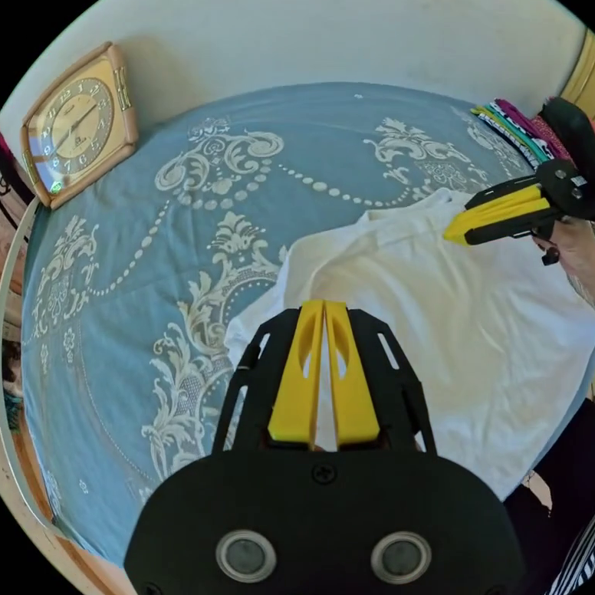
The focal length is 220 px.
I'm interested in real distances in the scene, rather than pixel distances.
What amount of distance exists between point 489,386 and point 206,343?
34.0 cm

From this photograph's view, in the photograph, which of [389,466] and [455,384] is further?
[455,384]

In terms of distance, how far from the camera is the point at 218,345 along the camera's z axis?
22.8cm

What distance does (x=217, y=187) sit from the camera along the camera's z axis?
12.61 inches

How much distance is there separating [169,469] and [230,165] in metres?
0.46

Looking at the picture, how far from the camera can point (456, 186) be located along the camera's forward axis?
1.007ft

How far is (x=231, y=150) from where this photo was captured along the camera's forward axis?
1.168 feet

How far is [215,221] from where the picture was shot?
0.961ft

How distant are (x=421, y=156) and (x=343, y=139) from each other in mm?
161

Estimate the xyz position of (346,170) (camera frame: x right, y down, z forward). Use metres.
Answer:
(0.076, -0.212, 0.317)

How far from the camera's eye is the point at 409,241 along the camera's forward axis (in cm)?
24.8

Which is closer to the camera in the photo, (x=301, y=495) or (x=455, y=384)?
(x=301, y=495)

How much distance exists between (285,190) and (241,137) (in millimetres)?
205

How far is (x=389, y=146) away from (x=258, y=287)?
37.5cm

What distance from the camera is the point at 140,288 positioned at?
265 millimetres

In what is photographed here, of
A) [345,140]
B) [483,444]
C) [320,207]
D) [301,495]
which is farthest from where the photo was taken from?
[345,140]

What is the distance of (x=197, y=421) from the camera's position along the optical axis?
0.655ft

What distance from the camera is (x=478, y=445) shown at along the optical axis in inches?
5.99

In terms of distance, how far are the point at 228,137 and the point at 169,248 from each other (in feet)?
0.92

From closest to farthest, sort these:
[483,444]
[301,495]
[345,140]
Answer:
[301,495]
[483,444]
[345,140]

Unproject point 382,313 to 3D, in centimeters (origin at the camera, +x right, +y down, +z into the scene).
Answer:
(8.9, 1.7, 21.5)

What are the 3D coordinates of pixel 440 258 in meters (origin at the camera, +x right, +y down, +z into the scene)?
(0.186, -0.055, 0.240)
